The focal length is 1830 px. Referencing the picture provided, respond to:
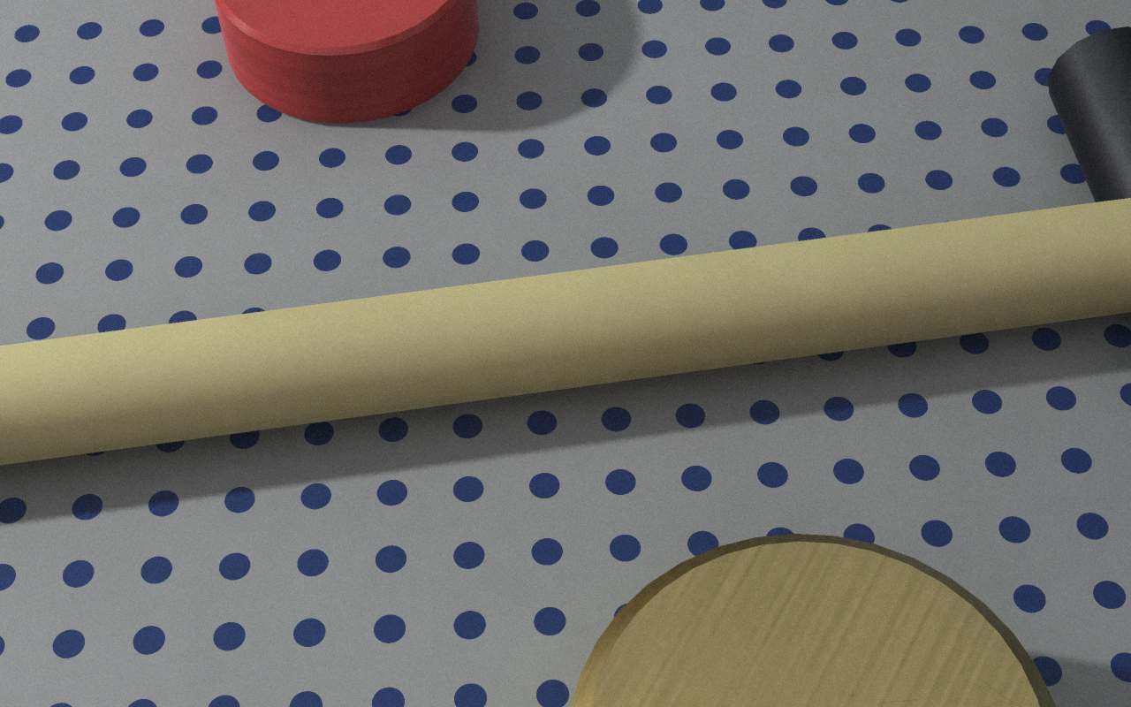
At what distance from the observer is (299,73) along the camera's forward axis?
0.429 metres

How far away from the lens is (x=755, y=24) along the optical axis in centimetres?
46.0

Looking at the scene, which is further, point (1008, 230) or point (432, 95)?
point (432, 95)

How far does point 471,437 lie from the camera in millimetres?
388

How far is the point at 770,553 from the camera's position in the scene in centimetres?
32.9

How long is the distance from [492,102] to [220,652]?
156 mm

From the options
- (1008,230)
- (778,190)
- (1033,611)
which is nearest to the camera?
(1033,611)

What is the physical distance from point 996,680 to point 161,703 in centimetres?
15.7

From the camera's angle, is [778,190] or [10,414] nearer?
[10,414]

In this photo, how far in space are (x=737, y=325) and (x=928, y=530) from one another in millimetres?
57

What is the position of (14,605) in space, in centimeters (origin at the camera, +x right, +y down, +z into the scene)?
(-11.0, 5.1, 36.6)

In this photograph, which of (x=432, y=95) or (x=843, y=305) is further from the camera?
(x=432, y=95)

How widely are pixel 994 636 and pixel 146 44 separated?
0.862 feet

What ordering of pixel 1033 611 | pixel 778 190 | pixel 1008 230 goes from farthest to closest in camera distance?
pixel 778 190 → pixel 1008 230 → pixel 1033 611

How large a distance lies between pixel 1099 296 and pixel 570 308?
0.368 feet

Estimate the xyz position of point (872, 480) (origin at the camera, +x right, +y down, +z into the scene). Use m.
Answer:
(0.064, 0.026, 0.379)

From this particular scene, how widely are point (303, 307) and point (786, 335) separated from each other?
10.1cm

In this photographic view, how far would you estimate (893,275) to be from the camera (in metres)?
0.380

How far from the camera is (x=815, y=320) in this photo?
0.380 m

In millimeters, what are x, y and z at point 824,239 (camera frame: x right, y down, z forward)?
(55, -24, 388)

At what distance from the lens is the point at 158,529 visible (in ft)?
1.233

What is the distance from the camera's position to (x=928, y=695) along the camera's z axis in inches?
12.27

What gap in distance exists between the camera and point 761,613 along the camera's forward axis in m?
0.322
